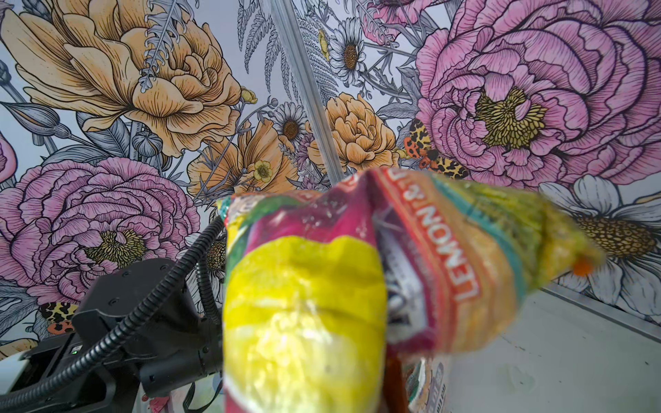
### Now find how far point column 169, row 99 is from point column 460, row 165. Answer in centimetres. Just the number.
62.4

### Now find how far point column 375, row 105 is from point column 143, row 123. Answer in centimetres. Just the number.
50.6

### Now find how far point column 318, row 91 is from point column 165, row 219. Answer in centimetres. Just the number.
51.7

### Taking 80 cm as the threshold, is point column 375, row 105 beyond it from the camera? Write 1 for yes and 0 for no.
0

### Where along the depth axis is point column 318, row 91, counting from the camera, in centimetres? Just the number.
66.7

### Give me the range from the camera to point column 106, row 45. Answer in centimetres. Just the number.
41.6

